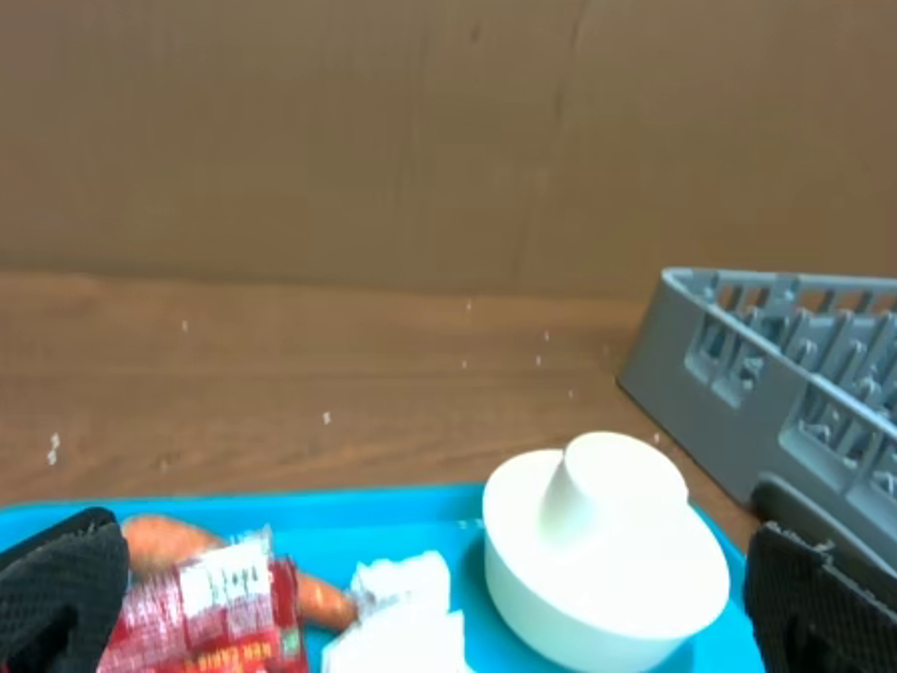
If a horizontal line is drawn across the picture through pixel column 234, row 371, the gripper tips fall below it.
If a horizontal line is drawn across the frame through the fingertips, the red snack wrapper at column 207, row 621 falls below it.
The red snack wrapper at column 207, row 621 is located 206 millimeters from the end effector's fingertips.
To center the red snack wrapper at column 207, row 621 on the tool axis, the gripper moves 91 millimeters to the left and 151 millimeters down.
